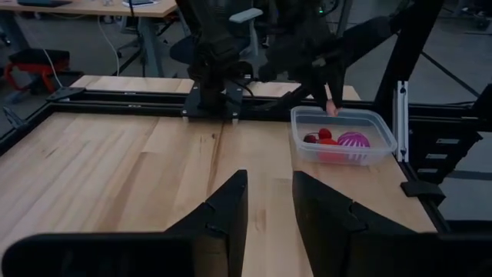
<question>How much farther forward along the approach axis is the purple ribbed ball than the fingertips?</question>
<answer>312 mm</answer>
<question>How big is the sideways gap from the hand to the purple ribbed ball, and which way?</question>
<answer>175 mm right</answer>
